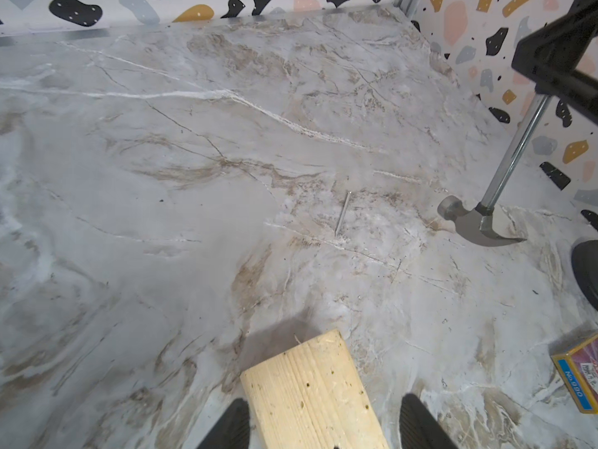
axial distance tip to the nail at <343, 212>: 24 cm
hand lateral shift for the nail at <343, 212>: Right by 2 cm
